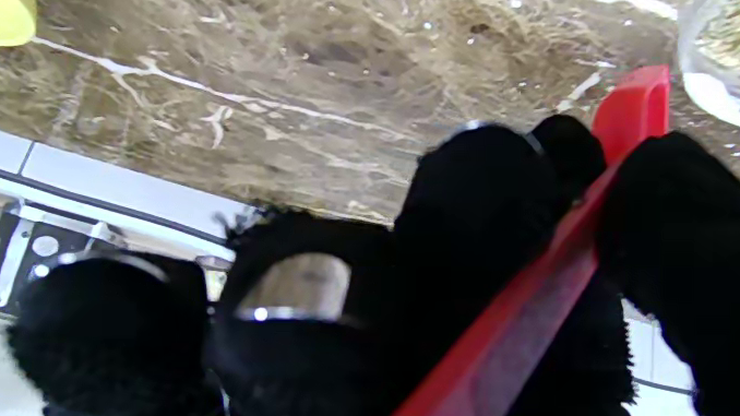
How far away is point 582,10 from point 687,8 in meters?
0.122

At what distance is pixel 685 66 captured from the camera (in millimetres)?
160

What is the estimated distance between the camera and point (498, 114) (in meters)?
0.355

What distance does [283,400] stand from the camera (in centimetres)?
6.5

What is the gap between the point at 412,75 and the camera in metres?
0.338

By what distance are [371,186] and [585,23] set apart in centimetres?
24.5

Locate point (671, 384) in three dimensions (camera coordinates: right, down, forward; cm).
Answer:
(50.5, 29.5, 93.5)

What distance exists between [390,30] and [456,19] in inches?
1.42

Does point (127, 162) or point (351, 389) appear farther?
point (127, 162)

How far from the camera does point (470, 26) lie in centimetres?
29.0

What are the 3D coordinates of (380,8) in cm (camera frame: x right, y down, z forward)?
(0.6, -9.5, 29.2)

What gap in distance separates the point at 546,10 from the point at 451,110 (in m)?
0.102

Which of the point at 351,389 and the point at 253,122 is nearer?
the point at 351,389

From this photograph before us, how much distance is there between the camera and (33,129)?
1.656ft

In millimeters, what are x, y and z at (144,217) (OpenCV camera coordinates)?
(-224, 11, 630)

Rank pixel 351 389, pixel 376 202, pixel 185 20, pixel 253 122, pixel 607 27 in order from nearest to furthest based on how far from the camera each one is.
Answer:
pixel 351 389 < pixel 607 27 < pixel 185 20 < pixel 253 122 < pixel 376 202

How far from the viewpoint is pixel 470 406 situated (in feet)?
0.224

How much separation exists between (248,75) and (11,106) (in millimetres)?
217

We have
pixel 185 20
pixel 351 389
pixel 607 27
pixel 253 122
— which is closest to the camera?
pixel 351 389

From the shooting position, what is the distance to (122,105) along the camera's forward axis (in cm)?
43.5

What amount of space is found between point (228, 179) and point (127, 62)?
163 mm

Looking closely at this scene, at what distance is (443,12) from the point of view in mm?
286
